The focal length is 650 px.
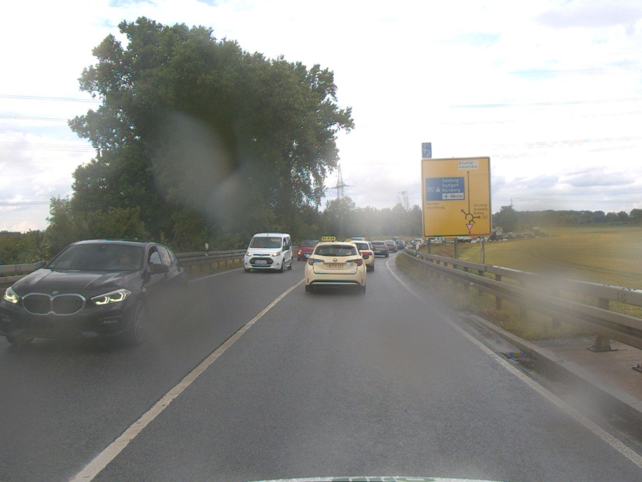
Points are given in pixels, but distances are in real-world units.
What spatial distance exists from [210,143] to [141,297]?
199ft

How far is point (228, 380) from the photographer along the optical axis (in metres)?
7.11

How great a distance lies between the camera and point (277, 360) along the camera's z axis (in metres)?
8.25

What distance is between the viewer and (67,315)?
9.26 meters

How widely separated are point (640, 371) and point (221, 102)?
228ft

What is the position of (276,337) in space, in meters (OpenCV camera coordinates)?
(-0.69, 1.42, 10.03)

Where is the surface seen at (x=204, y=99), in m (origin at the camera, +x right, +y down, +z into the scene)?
(-11.91, -13.80, 66.72)

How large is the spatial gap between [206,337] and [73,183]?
2738 inches

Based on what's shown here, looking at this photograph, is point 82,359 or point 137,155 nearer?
point 82,359

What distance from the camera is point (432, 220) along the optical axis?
38373 mm

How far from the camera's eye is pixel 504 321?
11.3 meters

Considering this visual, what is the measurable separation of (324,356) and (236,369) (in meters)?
1.38

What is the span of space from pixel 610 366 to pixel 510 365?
119 centimetres

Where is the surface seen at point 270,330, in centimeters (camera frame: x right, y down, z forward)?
(-85, 144, 1095)

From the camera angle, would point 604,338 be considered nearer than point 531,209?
Yes

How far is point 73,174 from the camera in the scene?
247 feet

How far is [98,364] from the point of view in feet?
26.6

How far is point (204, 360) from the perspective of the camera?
8274 millimetres

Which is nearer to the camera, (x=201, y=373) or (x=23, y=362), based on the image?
(x=201, y=373)

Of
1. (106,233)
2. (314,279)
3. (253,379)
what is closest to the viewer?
(253,379)

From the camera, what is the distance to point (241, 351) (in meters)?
8.97

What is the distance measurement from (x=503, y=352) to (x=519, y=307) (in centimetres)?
473

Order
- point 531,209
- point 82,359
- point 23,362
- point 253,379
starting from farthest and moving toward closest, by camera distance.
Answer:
point 531,209 > point 82,359 > point 23,362 > point 253,379
